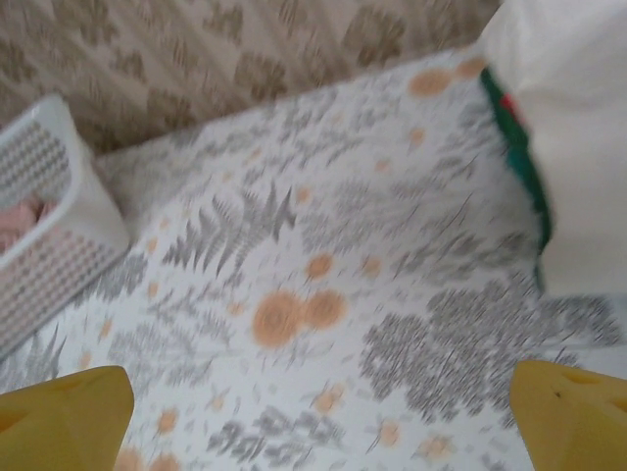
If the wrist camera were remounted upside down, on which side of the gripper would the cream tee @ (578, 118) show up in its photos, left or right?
left
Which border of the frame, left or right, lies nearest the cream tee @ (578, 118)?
right
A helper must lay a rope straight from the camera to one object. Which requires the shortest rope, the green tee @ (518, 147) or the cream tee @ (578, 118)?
the cream tee
